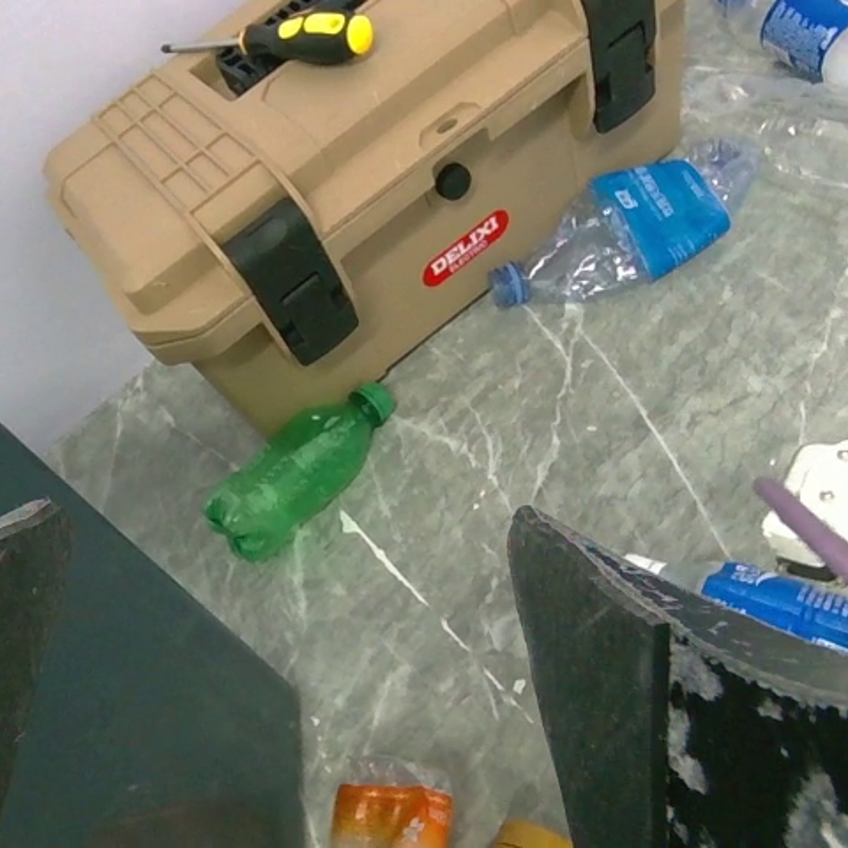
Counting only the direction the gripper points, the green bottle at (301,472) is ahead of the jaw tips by 23 cm.
